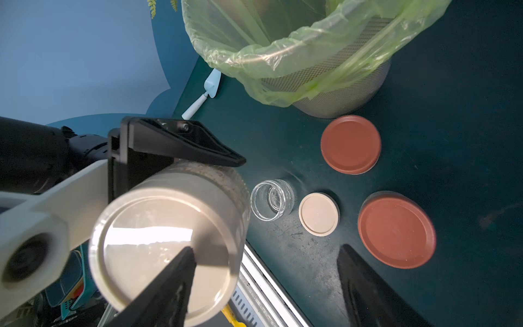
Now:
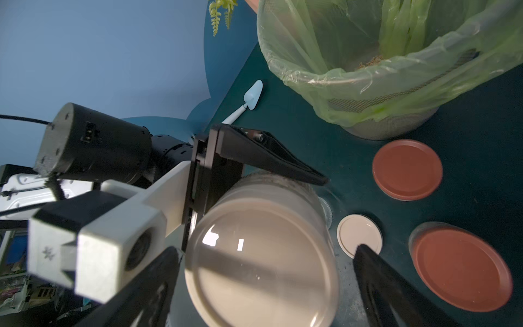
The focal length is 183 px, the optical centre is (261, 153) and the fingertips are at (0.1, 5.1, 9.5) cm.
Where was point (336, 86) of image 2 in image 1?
[251, 64]
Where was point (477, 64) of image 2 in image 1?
[389, 32]
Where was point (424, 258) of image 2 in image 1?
[366, 226]
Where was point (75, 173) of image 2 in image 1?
out of view
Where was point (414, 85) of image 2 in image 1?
[326, 57]
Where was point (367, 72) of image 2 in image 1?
[276, 46]
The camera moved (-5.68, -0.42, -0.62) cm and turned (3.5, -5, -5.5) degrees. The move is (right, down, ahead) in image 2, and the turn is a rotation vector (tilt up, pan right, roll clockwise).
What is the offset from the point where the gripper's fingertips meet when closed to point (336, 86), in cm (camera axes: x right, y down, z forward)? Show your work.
Match in image 1: (251, 64)
Lens distortion: small
With the camera's turn undone = (251, 64) rotated by (-3.5, 5, 5.5) degrees = (275, 78)
Shift in x = 275 - 336 = -61 px
Pixels from centre = 275 - 261 = 14 px
Depth = (focal length * move right - pixels from centre * move ahead) / shift = (183 * (-5.68) - 14 * (-0.62)) / (-61) = (-1039.44 - (-8.68)) / (-61) = -1030.76 / (-61) = 16.9 cm
Right of the camera ~ 6.8 cm
Down from the camera ~ -5.8 cm
Offset = (right, down, depth) - fingertips = (6.8, -5.8, 16.9) - (0.1, 5.1, 9.5) = (6.7, -10.9, 7.4) cm
Is that point where the fingertips would close? no
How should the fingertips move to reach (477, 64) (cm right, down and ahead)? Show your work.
Match in image 1: (389, 32)
Lens distortion: small
With the camera's turn undone = (389, 32) rotated by (-3.5, 5, 5.5) degrees = (420, 54)
Shift in x = 420 - 477 = -57 px
Pixels from centre = 420 - 261 = 159 px
Depth = (focal length * move right - pixels from centre * move ahead) / shift = (183 * (-5.68) - 159 * (-0.62)) / (-57) = (-1039.44 - (-98.58)) / (-57) = -940.86 / (-57) = 16.5 cm
Right of the camera ~ 19.6 cm
Down from the camera ~ -7.5 cm
Offset = (right, down, depth) - fingertips = (19.6, -7.5, 16.5) - (0.1, 5.1, 9.5) = (19.5, -12.6, 7.0) cm
Is that point where the fingertips would close? no
